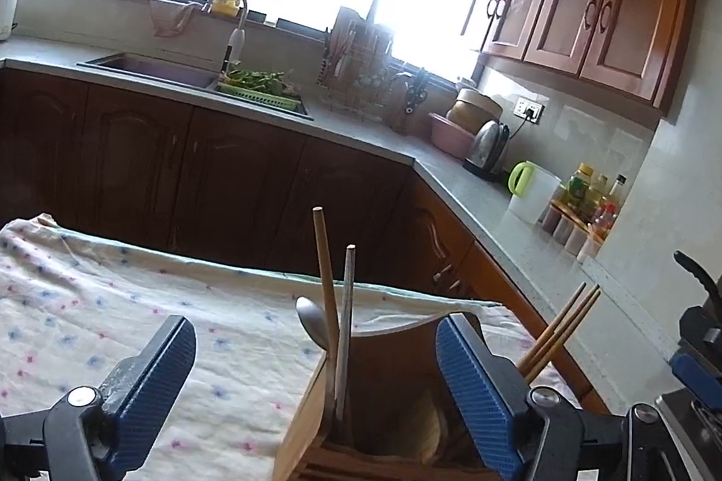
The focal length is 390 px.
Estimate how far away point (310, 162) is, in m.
1.204
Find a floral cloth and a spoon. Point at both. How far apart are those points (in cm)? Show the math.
Floral cloth: pixel (46, 326), depth: about 29.8 cm
Spoon: pixel (313, 321), depth: about 20.3 cm
Difference in the image plane: about 25.8 cm
Depth difference = 29.8 - 20.3 = 9.5 cm
Straight-line distance = sqrt(difference in the image plane^2 + depth difference^2) = sqrt(25.8^2 + 9.5^2) = 27.5 cm
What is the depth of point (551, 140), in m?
1.300
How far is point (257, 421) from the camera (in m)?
0.303
